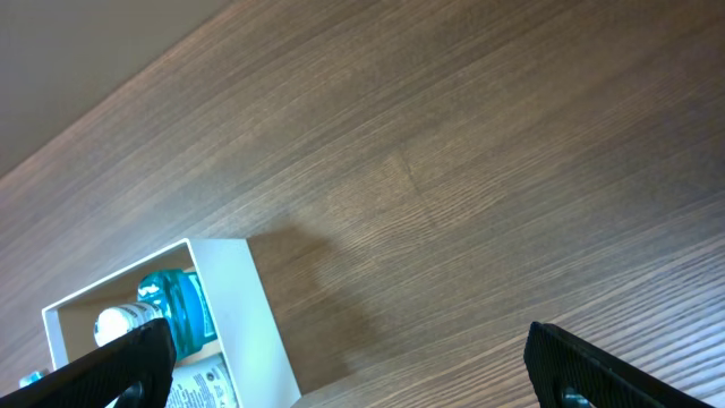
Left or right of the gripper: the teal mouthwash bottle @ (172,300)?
left
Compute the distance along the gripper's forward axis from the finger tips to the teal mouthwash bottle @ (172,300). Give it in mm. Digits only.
167
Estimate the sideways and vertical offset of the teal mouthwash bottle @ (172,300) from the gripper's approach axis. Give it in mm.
left by 154, down by 127
